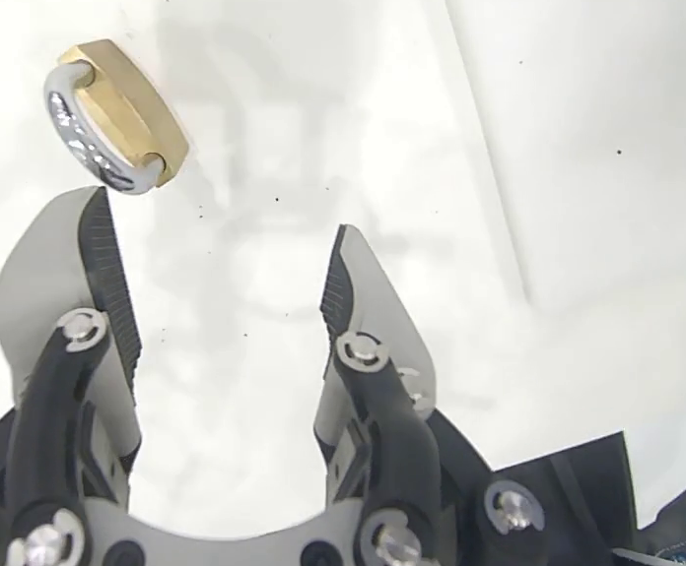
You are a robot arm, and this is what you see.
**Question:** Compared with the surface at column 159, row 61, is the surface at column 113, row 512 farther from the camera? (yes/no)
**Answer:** no

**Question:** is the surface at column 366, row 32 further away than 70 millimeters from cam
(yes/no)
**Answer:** yes

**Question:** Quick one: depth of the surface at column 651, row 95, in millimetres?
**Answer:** 171 millimeters

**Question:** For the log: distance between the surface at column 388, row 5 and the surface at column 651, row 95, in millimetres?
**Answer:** 93 millimeters

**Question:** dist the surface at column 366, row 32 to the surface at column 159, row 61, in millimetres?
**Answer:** 68 millimeters

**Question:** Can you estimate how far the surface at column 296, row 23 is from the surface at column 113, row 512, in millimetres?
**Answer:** 141 millimeters

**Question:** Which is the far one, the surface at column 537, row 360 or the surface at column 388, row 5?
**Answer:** the surface at column 537, row 360

